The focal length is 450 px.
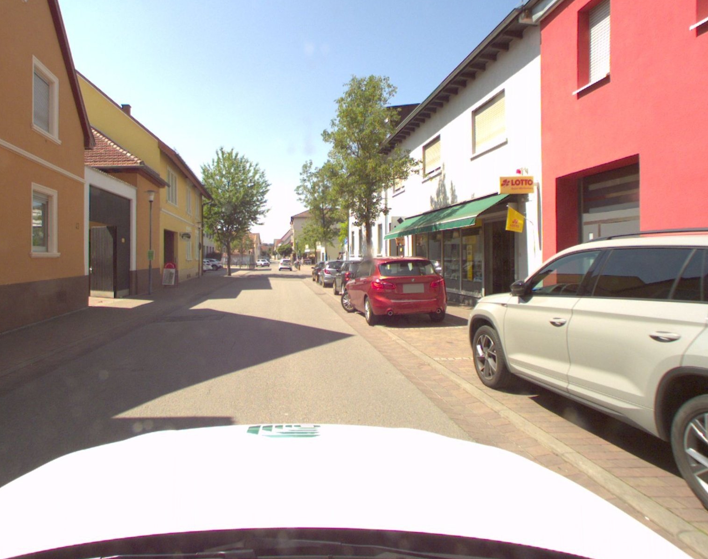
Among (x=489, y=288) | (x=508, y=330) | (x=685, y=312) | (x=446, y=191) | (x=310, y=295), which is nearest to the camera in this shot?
(x=685, y=312)

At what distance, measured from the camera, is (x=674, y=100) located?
7529mm

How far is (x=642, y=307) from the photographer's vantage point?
3455 mm

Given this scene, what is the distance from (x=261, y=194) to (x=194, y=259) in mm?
10488

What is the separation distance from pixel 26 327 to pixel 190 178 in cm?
2524

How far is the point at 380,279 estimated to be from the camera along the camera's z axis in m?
10.3

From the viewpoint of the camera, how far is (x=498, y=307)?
5228mm

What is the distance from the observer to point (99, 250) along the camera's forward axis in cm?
1651

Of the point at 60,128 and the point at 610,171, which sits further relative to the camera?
the point at 60,128

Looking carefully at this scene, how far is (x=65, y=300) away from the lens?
1175cm

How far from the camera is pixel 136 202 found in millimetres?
18100

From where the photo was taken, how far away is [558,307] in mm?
4270

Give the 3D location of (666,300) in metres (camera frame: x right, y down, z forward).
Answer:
(1.93, 0.12, 3.29)

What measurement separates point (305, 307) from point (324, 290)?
832 centimetres

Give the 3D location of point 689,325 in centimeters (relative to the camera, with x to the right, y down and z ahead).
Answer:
(192, 25, 307)

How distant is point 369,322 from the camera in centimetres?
1062

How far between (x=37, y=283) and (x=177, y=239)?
18.4 meters

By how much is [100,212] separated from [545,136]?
544 inches

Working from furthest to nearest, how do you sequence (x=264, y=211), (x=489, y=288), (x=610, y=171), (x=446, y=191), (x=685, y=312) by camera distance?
(x=264, y=211), (x=446, y=191), (x=610, y=171), (x=489, y=288), (x=685, y=312)

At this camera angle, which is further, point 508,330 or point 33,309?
point 33,309

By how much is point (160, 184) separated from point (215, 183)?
1734cm

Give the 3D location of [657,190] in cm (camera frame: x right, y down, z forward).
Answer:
(456, -138, 784)

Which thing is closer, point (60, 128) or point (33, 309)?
point (33, 309)
